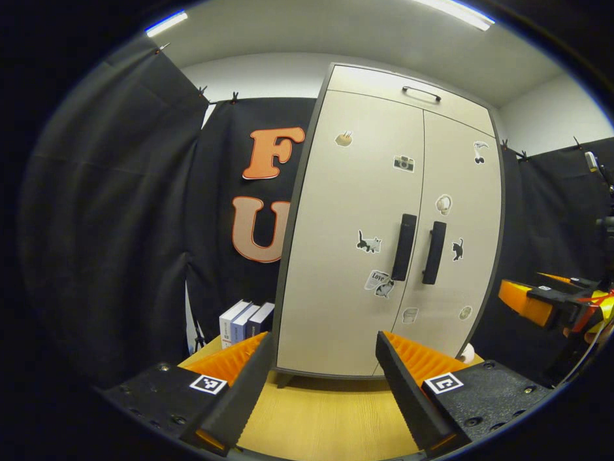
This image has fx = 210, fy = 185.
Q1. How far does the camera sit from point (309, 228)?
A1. 0.409 metres

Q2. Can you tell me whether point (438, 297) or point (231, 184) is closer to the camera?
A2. point (438, 297)

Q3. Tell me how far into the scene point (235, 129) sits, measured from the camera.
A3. 0.947 metres

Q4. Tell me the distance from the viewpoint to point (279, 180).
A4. 0.910 metres

